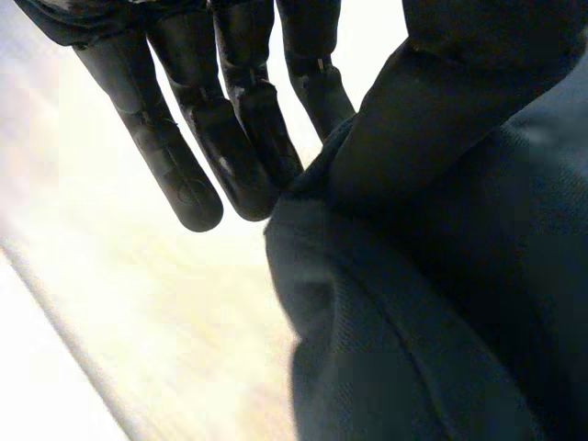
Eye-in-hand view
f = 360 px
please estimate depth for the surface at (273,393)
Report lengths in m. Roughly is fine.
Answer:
0.58
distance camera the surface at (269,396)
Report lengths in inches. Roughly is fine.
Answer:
23
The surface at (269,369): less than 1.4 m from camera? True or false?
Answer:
True
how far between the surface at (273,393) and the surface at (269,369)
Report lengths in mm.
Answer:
38
